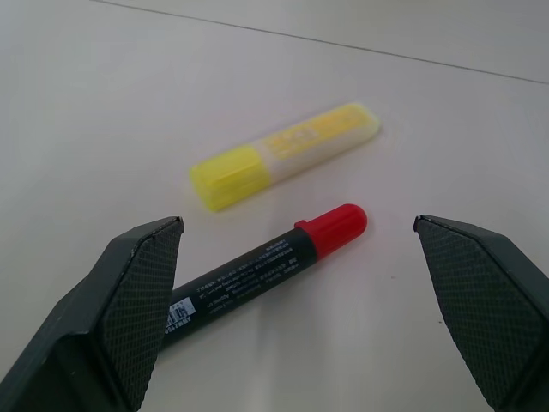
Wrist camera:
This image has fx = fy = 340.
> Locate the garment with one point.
This photo doesn't show any garment.
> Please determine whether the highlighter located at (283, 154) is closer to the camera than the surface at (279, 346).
No.
